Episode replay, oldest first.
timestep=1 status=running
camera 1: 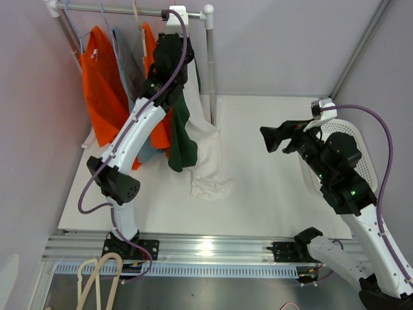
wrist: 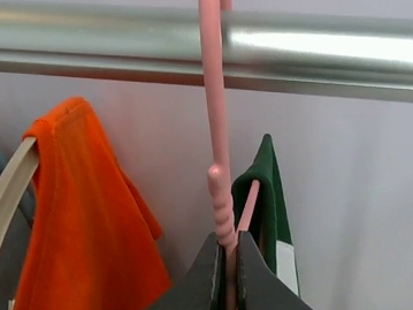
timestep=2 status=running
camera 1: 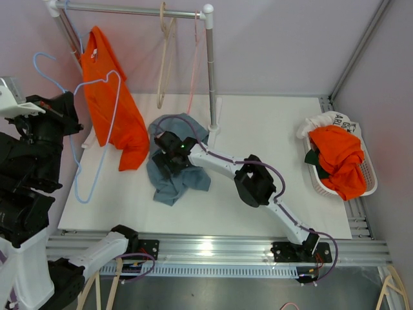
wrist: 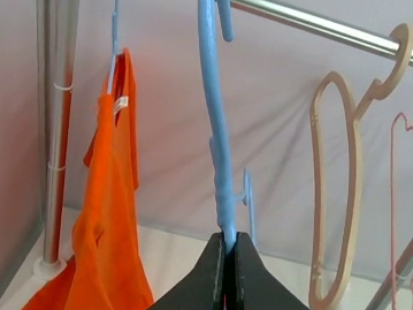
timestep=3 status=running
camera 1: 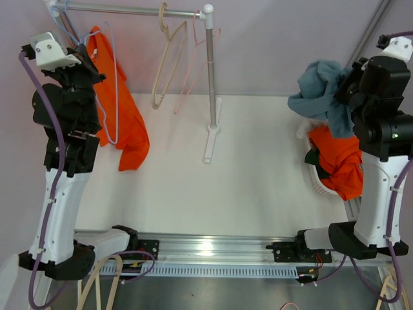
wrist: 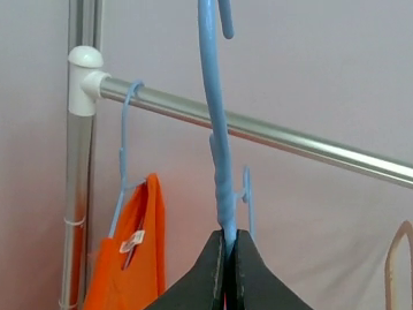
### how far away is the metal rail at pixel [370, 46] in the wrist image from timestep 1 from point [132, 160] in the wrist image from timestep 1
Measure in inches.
around 15.3 in

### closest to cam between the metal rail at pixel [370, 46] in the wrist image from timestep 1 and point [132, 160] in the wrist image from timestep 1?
the metal rail at pixel [370, 46] in the wrist image from timestep 1

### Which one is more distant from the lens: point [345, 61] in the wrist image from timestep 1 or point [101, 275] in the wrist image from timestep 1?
point [101, 275] in the wrist image from timestep 1

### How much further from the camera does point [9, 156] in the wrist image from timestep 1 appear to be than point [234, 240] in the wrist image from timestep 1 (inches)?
around 14.4 in

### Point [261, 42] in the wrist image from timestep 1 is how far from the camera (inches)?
around 4.4 in

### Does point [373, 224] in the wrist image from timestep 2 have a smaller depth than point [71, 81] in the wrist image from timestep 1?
no

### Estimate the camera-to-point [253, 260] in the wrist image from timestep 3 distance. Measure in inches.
around 4.5 in

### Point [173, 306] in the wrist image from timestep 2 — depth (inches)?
around 3.4 in

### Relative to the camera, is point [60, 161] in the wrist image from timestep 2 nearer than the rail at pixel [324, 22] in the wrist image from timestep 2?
no

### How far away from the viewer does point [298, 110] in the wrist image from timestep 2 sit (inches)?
around 29.7 in

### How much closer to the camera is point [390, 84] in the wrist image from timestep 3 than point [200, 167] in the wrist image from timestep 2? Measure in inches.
11.6 in

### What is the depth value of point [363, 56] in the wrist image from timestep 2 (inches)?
around 27.1 in

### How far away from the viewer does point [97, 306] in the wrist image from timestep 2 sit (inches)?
around 16.8 in

